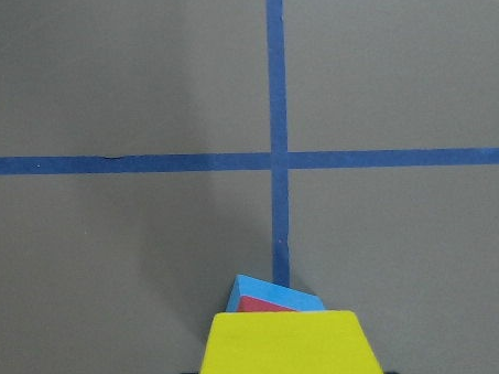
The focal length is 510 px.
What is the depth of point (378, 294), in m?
0.30
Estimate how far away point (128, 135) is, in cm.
29.3
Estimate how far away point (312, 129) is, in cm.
30.1
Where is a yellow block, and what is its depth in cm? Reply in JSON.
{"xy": [253, 348], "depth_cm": 16.1}
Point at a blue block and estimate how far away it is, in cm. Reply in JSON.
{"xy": [250, 287], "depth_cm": 28.0}
